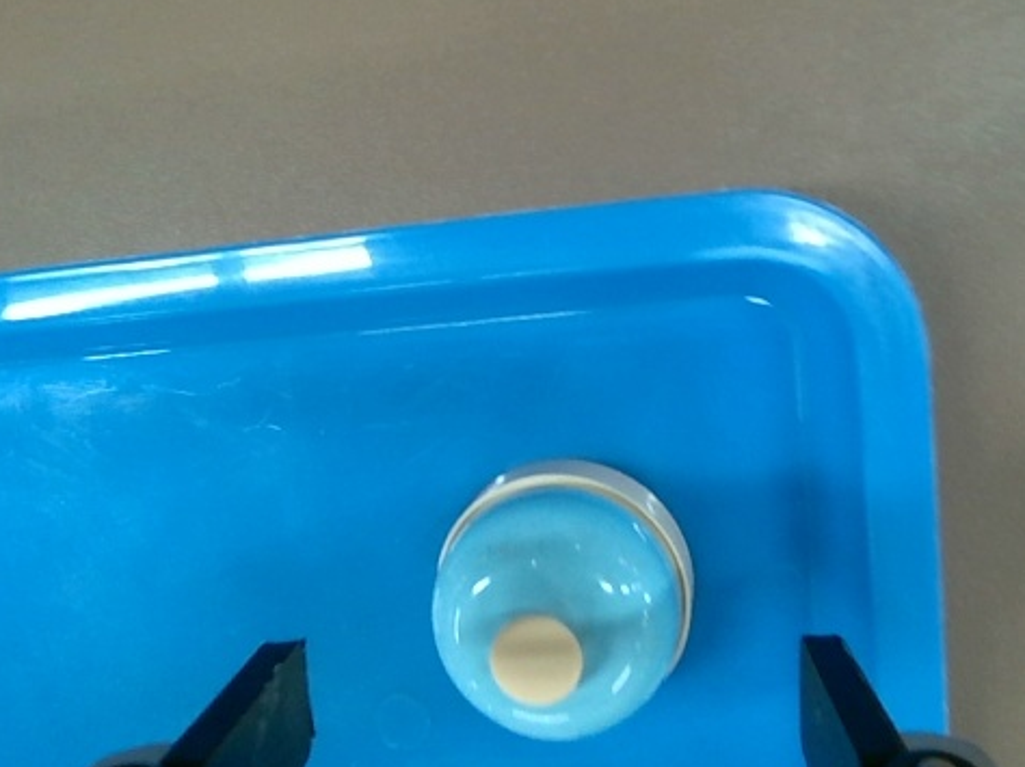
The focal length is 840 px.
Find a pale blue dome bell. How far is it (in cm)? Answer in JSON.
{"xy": [567, 573], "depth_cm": 18.2}
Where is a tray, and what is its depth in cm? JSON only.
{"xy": [187, 459], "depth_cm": 22.6}
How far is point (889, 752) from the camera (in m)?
0.11
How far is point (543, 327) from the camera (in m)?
0.21
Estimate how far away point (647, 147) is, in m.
0.20
